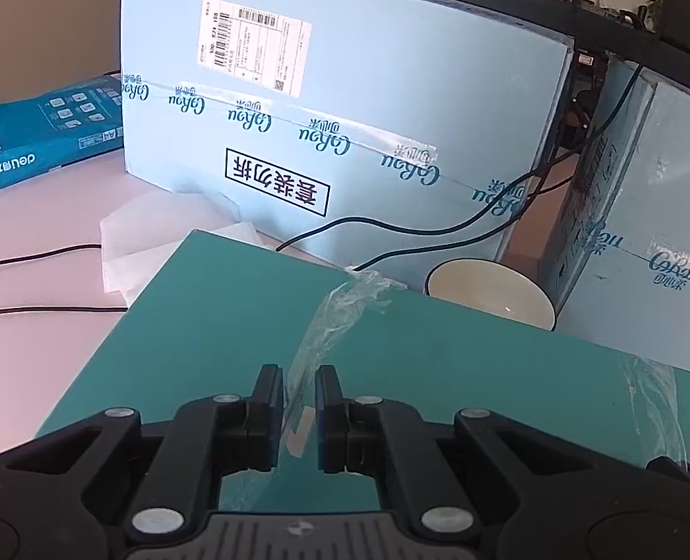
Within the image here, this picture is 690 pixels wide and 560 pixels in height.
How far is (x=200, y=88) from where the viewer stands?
475mm

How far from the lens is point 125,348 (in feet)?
0.574

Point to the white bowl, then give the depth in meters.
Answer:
(491, 291), 0.415 meters

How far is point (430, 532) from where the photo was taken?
5.9 cm

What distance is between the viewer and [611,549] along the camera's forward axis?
52 mm

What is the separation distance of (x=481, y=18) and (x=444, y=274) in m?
0.206

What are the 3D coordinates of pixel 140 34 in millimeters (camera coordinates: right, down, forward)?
(-225, -275, 469)

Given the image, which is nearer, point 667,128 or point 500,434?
point 500,434

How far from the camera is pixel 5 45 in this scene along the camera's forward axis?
4.557ft

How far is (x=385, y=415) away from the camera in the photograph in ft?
0.323

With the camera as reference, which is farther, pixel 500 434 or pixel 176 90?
pixel 176 90

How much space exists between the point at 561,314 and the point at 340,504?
1.098ft

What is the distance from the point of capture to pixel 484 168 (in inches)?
15.09

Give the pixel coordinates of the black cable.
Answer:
(28, 258)

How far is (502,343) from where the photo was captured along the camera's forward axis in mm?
219

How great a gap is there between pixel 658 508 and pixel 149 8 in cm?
56.8

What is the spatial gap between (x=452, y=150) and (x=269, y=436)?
1.105 feet

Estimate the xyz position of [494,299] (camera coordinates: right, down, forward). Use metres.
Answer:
(0.129, 0.017, 0.414)

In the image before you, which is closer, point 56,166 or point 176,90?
point 176,90
